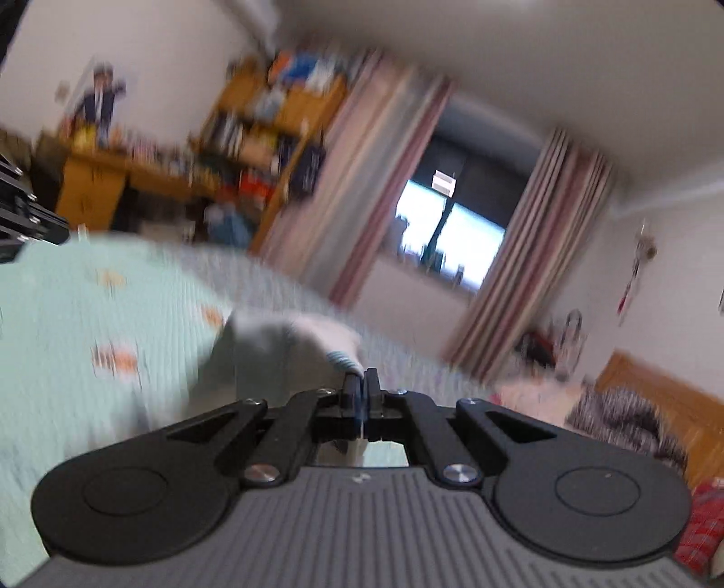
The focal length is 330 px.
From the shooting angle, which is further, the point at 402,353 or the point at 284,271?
the point at 284,271

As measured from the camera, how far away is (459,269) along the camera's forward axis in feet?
9.473

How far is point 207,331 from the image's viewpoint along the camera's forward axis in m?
0.810

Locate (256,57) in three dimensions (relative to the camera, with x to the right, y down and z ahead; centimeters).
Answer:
(-93.1, -207.9, 233.7)

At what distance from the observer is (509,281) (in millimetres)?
2406

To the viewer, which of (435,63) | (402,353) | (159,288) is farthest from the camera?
(435,63)

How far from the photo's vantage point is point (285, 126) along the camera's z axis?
89.31 inches

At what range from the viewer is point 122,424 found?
376mm

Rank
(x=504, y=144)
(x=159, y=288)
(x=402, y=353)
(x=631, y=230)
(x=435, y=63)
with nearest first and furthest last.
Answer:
(x=159, y=288) < (x=402, y=353) < (x=631, y=230) < (x=435, y=63) < (x=504, y=144)

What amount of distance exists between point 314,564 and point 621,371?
1952 millimetres

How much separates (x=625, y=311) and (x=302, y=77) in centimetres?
287.6

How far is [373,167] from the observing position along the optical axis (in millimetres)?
2515

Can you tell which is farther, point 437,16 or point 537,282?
point 537,282

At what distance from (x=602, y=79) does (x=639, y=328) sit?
1596mm

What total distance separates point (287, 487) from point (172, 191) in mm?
2235

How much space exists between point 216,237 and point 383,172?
53.79 inches

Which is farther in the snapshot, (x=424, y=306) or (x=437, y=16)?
(x=424, y=306)

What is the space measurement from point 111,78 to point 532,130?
3.159 metres

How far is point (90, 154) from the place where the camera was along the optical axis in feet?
3.651

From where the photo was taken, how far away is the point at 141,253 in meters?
1.013

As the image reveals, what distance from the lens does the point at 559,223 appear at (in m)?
2.308

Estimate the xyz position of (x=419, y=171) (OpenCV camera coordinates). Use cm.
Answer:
(58.3, -123.3, 324.4)

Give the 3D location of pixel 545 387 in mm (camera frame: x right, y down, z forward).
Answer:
(845, 435, 1358)
